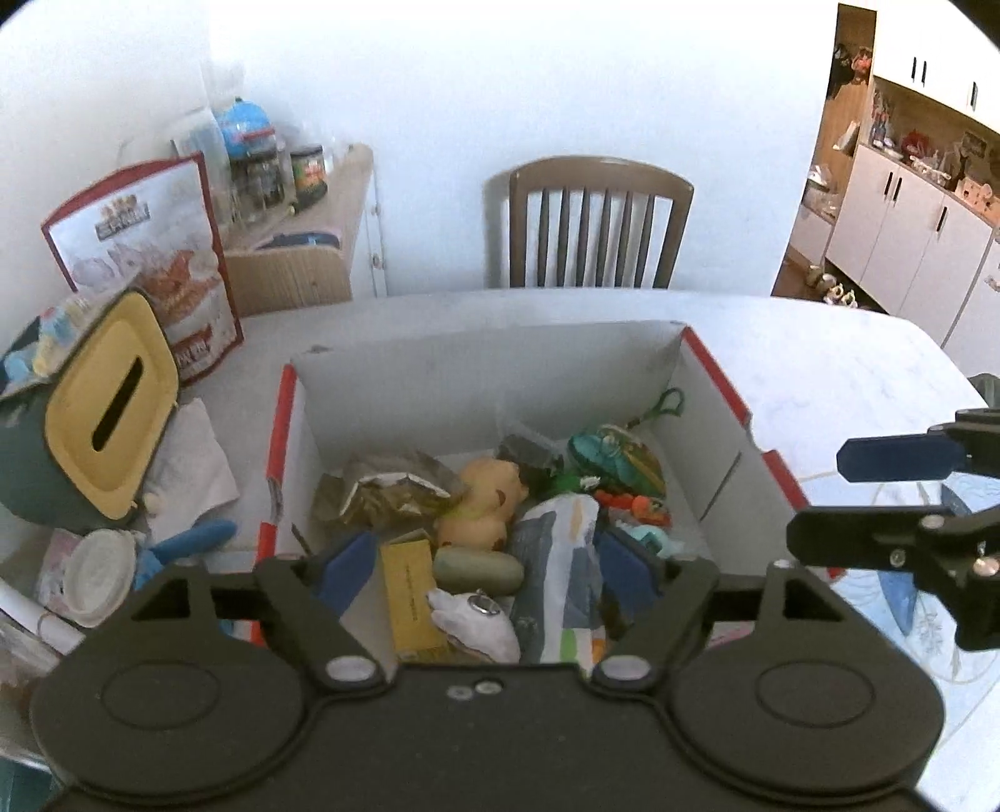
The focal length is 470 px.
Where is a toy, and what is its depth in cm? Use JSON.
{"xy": [491, 500], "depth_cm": 27.9}
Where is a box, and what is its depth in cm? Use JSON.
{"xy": [442, 396], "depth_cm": 31.8}
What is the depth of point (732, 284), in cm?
131.8
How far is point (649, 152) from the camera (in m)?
0.990
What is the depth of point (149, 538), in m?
0.287
